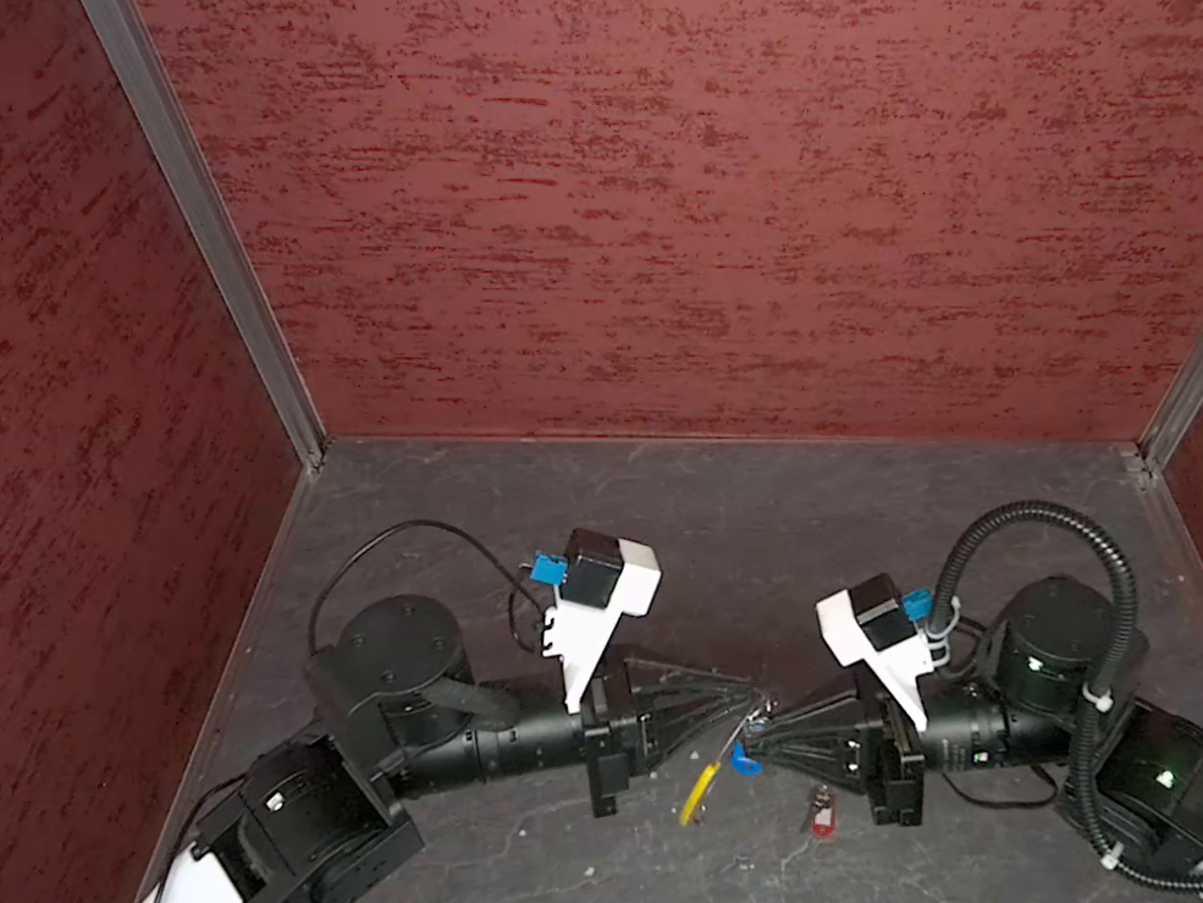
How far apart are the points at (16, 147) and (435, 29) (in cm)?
37.0
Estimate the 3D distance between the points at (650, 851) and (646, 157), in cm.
71.9
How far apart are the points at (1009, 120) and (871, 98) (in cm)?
14.9
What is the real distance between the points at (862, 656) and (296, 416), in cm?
98.6
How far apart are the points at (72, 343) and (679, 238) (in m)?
0.61
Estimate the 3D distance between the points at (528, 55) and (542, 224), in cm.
18.5
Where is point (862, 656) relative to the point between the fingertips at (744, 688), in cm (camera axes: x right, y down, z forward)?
6.5, -2.3, -2.7
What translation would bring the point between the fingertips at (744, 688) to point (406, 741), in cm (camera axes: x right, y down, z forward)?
-17.1, 1.0, -8.7
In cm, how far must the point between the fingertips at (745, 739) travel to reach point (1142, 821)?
22.7
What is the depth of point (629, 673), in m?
0.49
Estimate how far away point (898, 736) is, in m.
0.52
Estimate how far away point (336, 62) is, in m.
0.87
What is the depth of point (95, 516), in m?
0.82
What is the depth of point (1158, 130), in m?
0.93
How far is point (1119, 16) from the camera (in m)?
0.84
